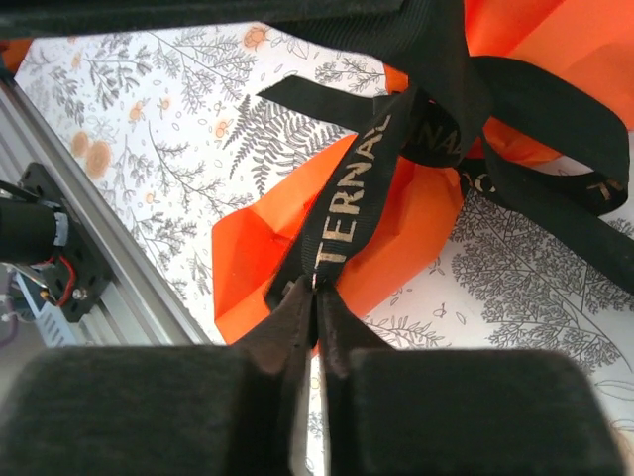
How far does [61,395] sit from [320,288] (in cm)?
10.1

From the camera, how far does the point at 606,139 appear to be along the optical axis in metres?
0.161

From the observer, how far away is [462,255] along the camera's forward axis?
22.9 cm

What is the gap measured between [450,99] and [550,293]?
14.8 centimetres

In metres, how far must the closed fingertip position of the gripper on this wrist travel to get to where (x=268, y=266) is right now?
0.059

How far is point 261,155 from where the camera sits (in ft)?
1.002

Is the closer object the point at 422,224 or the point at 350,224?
the point at 350,224

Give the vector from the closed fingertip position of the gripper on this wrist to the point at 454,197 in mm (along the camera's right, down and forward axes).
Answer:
(70, -39, 46)

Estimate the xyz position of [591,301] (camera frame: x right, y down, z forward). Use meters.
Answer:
(0.140, 0.034, 0.198)

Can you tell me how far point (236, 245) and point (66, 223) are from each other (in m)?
0.286

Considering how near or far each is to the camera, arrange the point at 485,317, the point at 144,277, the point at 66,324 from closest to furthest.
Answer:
the point at 485,317 → the point at 144,277 → the point at 66,324

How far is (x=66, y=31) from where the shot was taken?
6.2 centimetres

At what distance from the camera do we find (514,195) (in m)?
0.178

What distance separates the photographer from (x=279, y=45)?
1.019 ft

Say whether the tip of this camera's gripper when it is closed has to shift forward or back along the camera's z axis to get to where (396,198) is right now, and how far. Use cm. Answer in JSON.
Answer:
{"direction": "forward", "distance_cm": 3.1}

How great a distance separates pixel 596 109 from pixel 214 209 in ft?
0.850

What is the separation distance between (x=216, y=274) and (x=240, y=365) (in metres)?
0.167

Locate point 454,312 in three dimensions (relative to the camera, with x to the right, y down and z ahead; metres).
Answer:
(0.079, 0.045, 0.227)

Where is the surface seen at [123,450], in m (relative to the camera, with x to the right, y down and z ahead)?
(-0.015, 0.016, 0.029)

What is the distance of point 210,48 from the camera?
1.134ft

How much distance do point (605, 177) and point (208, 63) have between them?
311 mm

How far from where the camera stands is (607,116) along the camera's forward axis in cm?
16.0

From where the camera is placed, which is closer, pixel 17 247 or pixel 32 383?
pixel 32 383

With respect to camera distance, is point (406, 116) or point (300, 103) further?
point (300, 103)

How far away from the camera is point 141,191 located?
365mm

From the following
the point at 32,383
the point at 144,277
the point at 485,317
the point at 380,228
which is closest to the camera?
the point at 32,383

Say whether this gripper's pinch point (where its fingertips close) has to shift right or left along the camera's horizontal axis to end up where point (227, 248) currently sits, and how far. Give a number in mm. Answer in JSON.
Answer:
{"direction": "left", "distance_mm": 47}
